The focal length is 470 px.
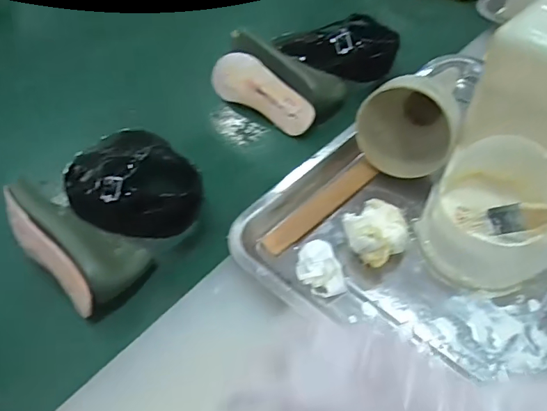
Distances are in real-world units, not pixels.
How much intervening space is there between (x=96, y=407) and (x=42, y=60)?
0.598 m

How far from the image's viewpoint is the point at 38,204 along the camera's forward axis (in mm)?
462

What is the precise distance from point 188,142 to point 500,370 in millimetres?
450

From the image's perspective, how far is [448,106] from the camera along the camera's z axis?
0.404 meters

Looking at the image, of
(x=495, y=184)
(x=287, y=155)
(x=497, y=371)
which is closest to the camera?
(x=497, y=371)

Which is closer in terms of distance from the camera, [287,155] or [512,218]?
[512,218]

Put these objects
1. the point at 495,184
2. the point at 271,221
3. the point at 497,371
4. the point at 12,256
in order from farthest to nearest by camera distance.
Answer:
the point at 12,256, the point at 271,221, the point at 495,184, the point at 497,371

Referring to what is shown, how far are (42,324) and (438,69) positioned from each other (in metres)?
0.518

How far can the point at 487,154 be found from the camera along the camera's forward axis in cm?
38.2

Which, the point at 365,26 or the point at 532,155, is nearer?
the point at 532,155

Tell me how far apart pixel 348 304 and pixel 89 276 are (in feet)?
0.759

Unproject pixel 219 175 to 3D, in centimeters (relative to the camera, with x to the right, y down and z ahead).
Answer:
(-6.7, -3.8, 58.1)

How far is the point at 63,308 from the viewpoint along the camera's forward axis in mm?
455

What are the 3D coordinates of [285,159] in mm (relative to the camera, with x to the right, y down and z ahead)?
(15, -56, 576)

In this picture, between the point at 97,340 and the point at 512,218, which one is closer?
the point at 512,218

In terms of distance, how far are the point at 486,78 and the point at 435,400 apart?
27.4 centimetres

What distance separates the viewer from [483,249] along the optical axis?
1.158ft

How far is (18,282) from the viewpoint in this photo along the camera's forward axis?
1.558ft

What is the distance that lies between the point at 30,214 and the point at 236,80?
31.1cm

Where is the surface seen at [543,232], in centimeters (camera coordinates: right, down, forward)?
(19.9, 2.0, 34.5)

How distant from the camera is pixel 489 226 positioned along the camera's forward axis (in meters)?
0.366

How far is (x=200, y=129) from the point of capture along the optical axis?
2.114 feet

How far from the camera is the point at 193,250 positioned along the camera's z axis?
49.8 centimetres
